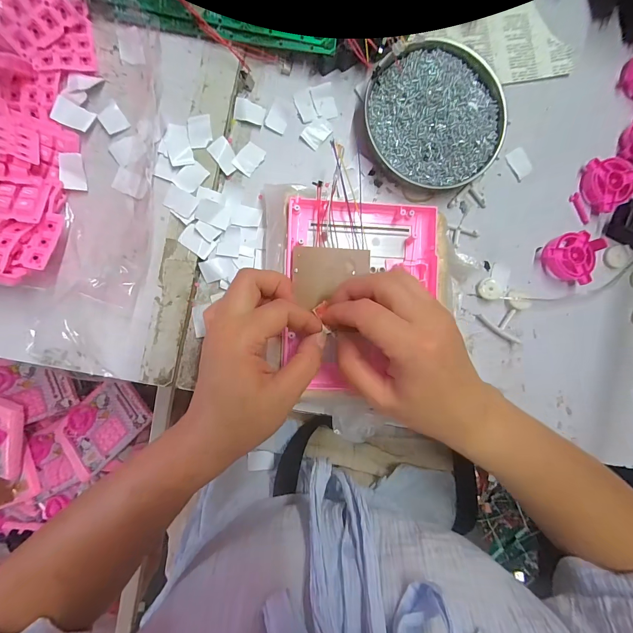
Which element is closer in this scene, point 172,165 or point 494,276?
point 172,165

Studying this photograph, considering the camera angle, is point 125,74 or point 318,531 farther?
point 125,74

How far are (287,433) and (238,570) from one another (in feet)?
0.586

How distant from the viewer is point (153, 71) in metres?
0.296

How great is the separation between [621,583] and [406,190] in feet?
1.159

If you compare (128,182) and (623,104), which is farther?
(623,104)

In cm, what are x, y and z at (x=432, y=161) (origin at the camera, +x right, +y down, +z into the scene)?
(11.3, -15.1, 32.0)

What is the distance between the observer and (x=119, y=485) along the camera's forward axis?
0.737ft

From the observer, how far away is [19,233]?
25.0cm

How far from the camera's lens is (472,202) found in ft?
1.103

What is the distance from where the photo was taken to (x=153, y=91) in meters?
0.296

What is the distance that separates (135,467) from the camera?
0.225m

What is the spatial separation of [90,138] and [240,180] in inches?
5.16

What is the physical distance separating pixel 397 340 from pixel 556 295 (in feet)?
0.840

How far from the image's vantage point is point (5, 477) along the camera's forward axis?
0.608m

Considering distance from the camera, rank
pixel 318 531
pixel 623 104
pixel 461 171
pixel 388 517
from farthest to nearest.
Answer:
pixel 623 104
pixel 461 171
pixel 388 517
pixel 318 531

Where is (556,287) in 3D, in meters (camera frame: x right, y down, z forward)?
(0.256, -0.031, 0.350)

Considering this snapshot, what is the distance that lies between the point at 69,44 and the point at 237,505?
0.458 metres

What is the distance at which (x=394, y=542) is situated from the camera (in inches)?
9.62

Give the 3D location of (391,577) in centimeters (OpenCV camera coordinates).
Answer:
(4.9, 17.2, 21.6)

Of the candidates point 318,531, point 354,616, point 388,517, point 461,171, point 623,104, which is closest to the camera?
point 354,616

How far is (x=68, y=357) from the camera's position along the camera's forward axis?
0.291 m

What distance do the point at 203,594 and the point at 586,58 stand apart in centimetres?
59.3
